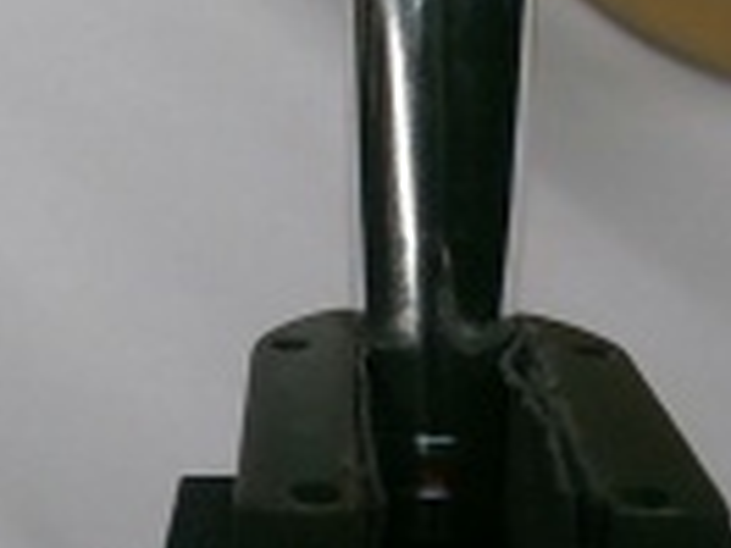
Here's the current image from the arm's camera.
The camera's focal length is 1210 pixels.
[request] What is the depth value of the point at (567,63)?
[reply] roughly 21.8 cm
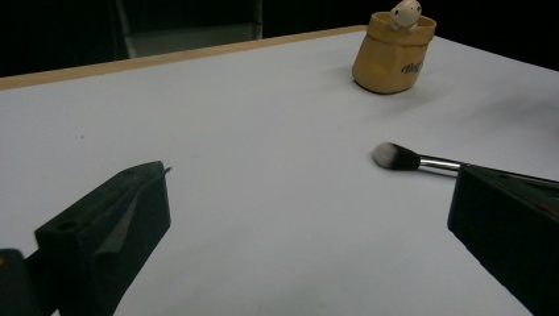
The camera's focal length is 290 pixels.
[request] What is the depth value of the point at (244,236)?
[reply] roughly 17.6 cm
